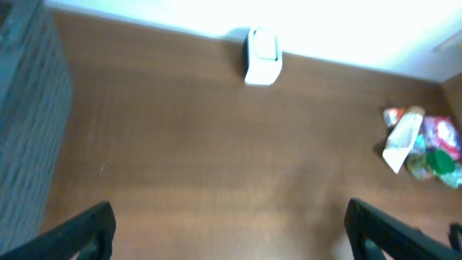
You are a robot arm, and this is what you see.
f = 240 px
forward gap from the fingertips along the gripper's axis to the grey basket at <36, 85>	8.4 in.
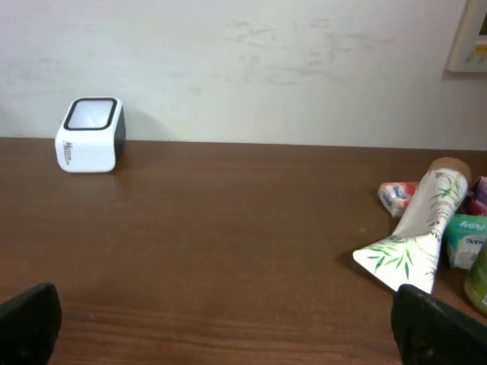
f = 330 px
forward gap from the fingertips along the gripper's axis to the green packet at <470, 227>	9.2 in.
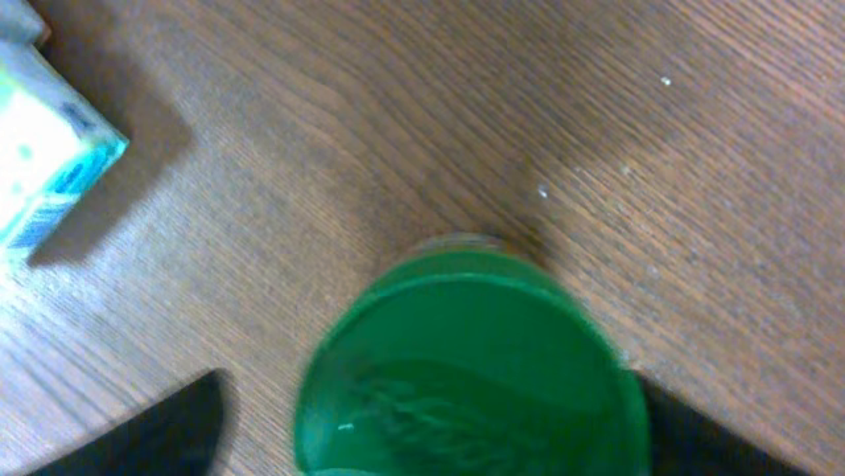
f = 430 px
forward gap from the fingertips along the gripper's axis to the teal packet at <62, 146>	2.8 in.
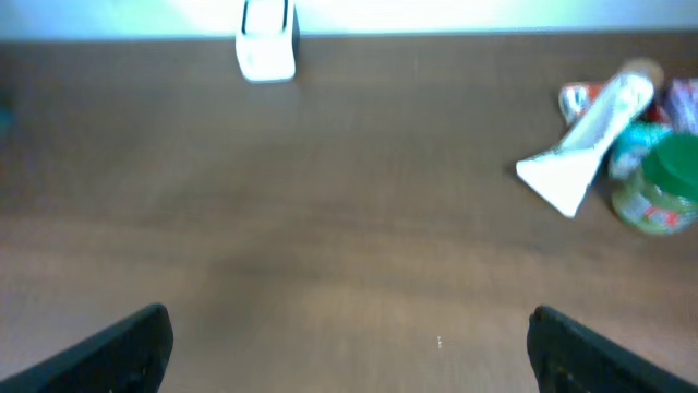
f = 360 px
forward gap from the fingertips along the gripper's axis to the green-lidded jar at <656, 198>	9.1 in.
